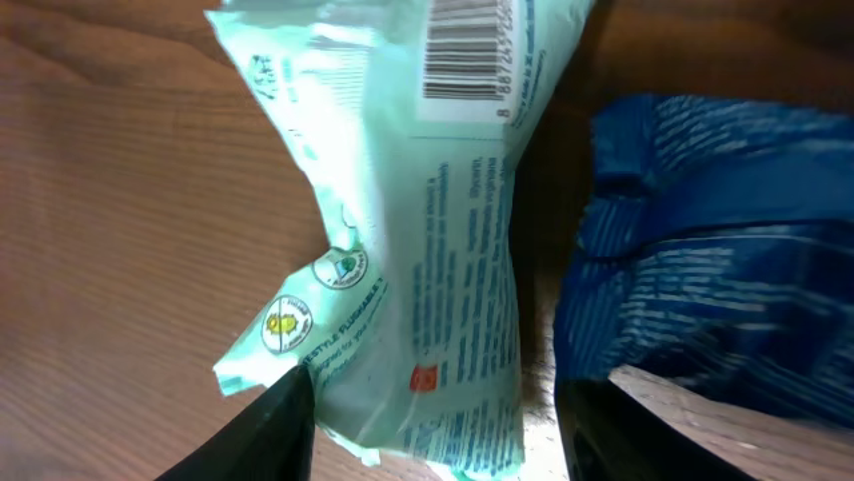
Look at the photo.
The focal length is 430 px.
The pale green wipes pack is the destination. Which way should the blue packet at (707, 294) be pushed: left or right?
[A] left
[B] right
A
The blue packet doesn't move. Which direction in the frame, up or down, does the pale green wipes pack have to travel to reach it?
[A] up
[B] down
B
